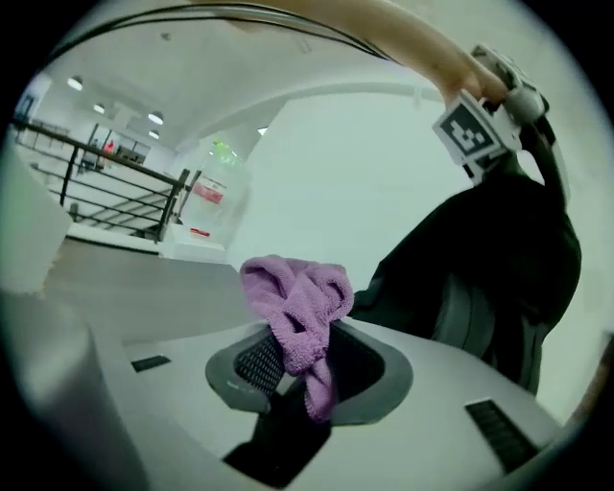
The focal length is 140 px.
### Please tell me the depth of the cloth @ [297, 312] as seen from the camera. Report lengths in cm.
About 7.9 cm.

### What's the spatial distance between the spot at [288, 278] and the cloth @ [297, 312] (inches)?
About 0.9 in.

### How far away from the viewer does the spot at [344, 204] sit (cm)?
About 57.9 cm.

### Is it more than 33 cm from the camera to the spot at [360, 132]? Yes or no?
Yes.

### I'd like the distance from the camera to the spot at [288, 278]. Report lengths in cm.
About 9.2 cm.

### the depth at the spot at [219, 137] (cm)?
About 221.6 cm.

